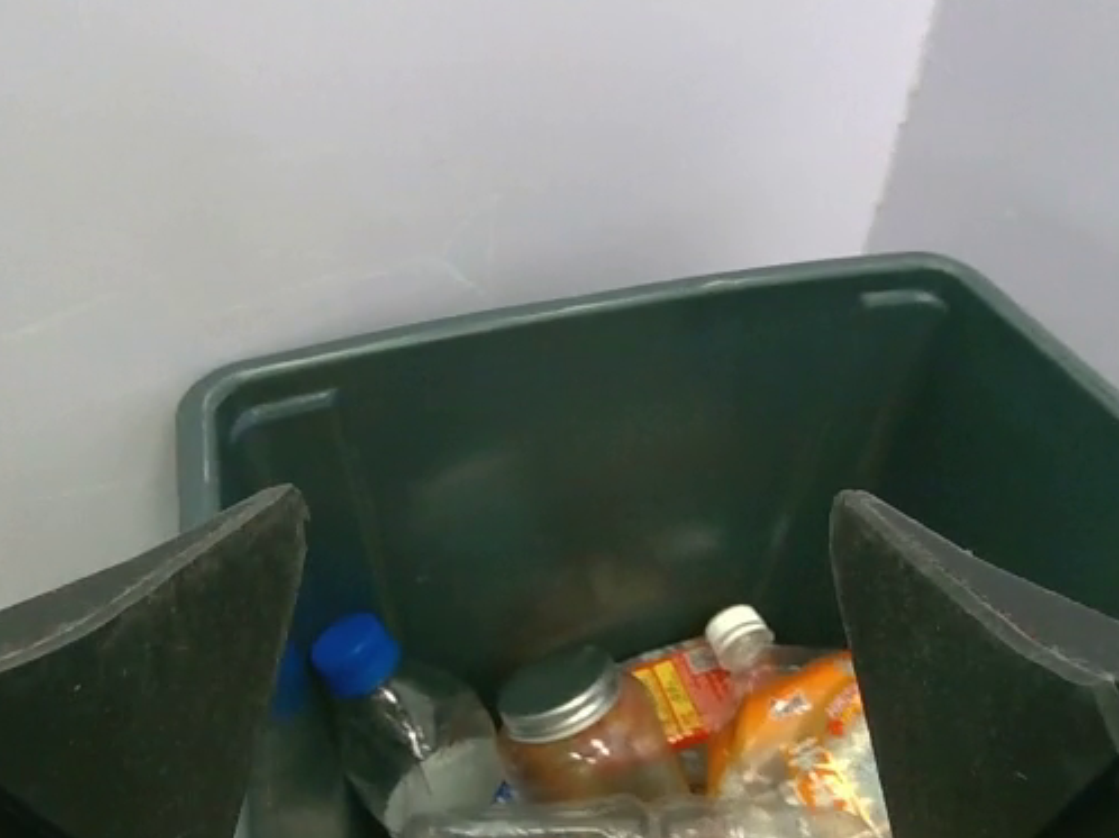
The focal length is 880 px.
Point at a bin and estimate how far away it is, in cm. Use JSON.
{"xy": [607, 468], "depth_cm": 38.2}
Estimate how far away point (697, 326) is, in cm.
35.1
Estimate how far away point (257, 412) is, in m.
0.291
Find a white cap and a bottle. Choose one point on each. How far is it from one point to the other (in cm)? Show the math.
White cap: at (738, 623), depth ≈ 45.4 cm
Bottle: at (412, 731), depth ≈ 36.5 cm
Difference in the image plane ≈ 15.0 cm
Depth difference = 45.4 − 36.5 = 8.9 cm
Distance = √(difference in the image plane² + depth difference²) = √(15.0² + 8.9²) = 17.4 cm
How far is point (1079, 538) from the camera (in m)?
0.335
